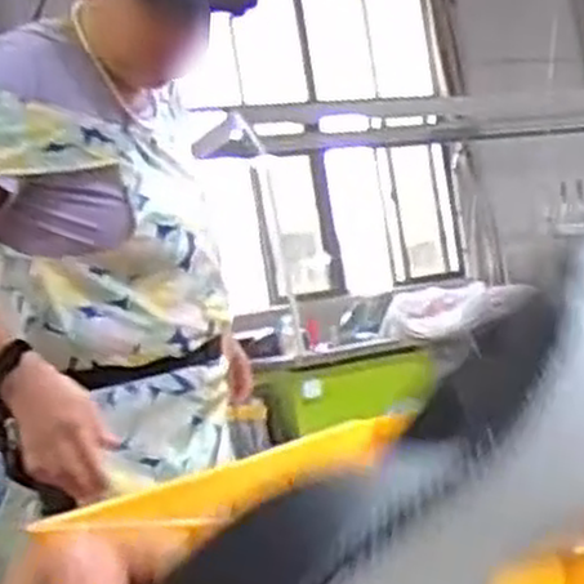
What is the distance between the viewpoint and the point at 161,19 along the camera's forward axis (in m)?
1.304

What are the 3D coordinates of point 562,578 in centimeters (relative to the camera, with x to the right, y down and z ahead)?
(14.6, 15.4, 53.2)

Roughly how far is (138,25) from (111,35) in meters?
0.036

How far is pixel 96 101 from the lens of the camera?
128.8 cm

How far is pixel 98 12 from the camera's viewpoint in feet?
4.233

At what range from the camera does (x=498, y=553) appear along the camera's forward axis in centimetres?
32.9

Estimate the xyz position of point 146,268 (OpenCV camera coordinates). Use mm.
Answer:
(-184, -29, 1296)

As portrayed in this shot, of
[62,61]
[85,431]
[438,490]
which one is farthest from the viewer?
[62,61]

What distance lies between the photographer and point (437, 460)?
306mm

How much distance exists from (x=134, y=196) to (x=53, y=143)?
0.370 feet

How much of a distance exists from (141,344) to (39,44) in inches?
14.82

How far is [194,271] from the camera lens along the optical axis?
4.429 ft

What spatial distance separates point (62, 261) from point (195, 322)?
0.195 meters

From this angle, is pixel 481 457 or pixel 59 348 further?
pixel 59 348

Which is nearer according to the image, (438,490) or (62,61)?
(438,490)

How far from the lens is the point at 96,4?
128.9 cm

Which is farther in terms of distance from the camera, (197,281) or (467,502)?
(197,281)

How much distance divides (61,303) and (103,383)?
117 millimetres

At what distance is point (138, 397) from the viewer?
1.314 m

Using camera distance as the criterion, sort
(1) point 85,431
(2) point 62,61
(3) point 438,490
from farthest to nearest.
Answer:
1. (2) point 62,61
2. (1) point 85,431
3. (3) point 438,490

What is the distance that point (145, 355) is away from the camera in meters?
1.297

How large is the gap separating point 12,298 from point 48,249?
7.5 cm

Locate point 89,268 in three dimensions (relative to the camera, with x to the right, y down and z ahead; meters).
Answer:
(-0.252, -0.028, 1.280)
